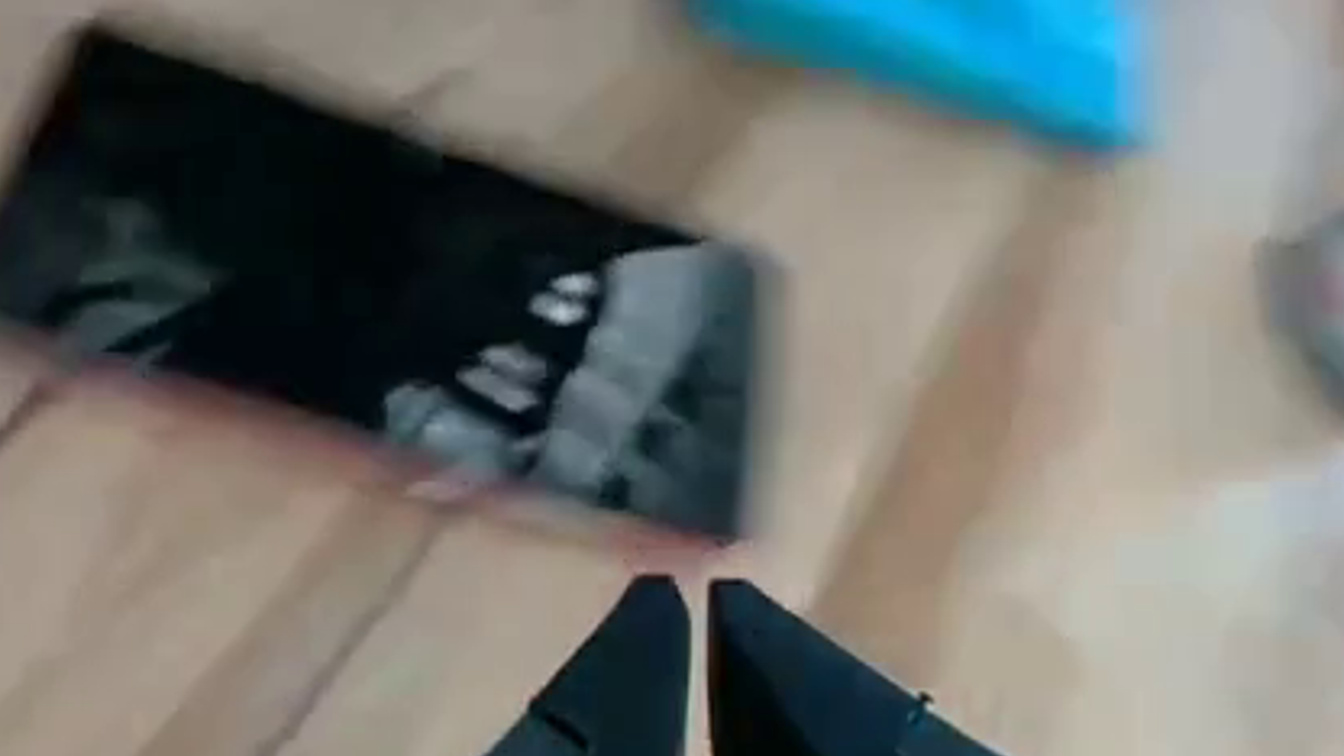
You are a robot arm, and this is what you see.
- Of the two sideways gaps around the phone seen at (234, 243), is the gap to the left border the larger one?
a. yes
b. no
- b. no
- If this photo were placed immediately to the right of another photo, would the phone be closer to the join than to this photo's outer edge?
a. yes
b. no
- a. yes
